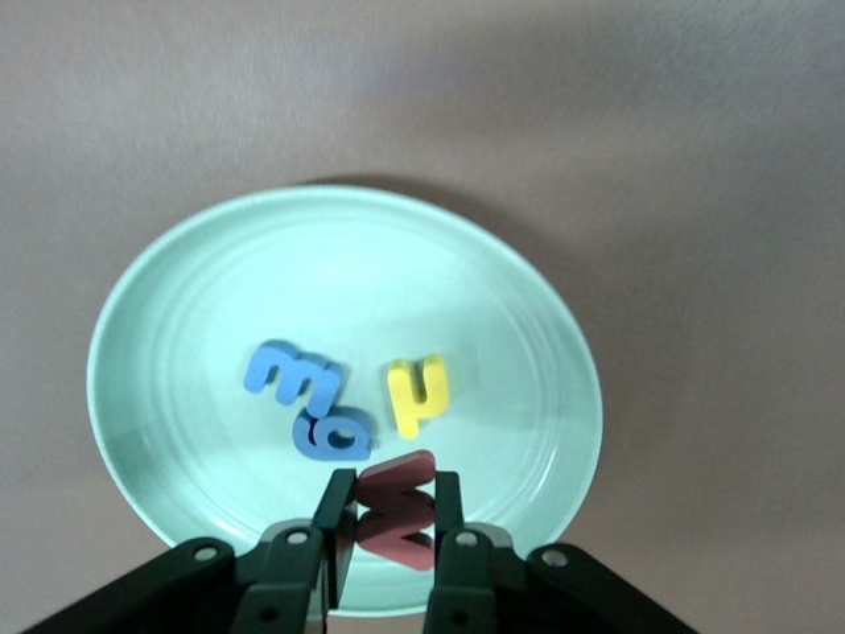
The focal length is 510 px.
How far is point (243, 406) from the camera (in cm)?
22.3
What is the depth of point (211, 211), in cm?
16.6
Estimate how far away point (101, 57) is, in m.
0.172
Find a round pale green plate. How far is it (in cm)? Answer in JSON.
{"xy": [367, 278], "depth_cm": 19.5}
